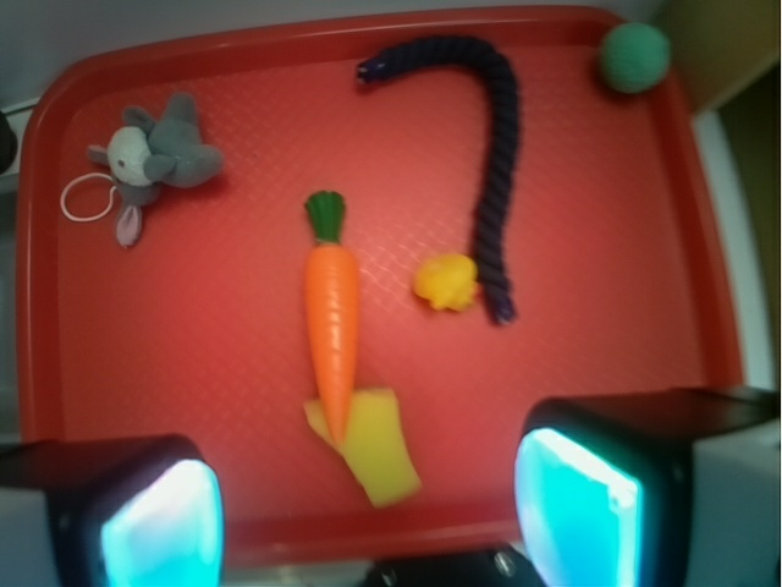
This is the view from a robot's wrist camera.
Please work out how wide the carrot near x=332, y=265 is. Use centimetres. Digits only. 2.4
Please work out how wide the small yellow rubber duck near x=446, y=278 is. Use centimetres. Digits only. 3.1
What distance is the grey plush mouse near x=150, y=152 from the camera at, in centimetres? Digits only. 20.4
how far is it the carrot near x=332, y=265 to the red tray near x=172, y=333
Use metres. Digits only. 0.100
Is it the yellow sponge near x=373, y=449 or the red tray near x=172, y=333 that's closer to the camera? yellow sponge
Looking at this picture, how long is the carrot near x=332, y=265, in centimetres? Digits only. 12.7
